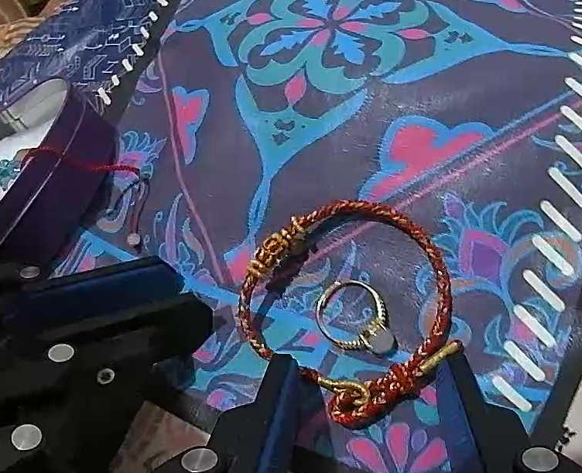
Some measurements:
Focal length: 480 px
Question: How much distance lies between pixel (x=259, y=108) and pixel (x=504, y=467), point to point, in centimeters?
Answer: about 13.3 centimeters

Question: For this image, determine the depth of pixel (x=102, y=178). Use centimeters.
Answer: about 18.4 centimeters

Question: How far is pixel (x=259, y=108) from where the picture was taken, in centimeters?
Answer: about 16.1 centimeters

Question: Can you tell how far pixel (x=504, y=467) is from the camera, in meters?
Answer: about 0.071 meters

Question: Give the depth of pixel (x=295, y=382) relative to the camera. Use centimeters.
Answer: about 10.9 centimeters

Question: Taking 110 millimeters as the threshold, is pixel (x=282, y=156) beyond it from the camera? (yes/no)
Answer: yes

